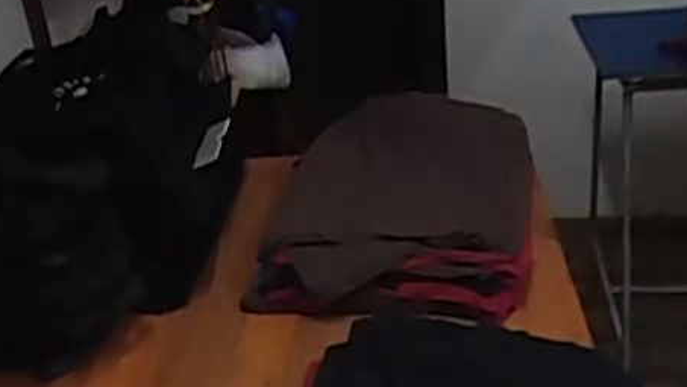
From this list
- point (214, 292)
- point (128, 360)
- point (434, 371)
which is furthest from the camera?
point (214, 292)

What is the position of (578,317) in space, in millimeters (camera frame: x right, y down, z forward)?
(296, 158, 1231)

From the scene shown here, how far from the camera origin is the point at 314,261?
1.279m

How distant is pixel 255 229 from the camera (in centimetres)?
146.4

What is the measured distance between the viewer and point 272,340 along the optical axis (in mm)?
1207

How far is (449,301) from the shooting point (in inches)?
50.33

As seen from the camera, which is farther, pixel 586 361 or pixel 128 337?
pixel 128 337

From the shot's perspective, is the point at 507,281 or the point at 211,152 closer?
the point at 507,281

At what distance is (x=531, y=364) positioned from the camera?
108.2 cm

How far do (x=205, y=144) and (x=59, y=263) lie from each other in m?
0.389

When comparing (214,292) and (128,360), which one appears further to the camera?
(214,292)

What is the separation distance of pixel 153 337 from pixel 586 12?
1.591 metres

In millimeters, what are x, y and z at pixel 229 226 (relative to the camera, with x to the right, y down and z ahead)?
(-171, 50, 1420)

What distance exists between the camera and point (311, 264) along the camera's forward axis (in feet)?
4.198

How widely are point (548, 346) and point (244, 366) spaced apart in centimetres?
36.1

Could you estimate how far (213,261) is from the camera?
4.517 feet

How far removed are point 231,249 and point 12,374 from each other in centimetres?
36.2

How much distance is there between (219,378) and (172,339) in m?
0.138

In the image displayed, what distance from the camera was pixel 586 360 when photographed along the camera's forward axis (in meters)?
1.108

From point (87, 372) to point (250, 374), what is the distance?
0.229 meters

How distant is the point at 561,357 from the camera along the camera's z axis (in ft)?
3.623

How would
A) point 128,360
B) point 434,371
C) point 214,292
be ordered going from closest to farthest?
1. point 434,371
2. point 128,360
3. point 214,292

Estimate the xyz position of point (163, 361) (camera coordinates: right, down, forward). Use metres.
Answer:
(-0.229, 0.214, 1.186)
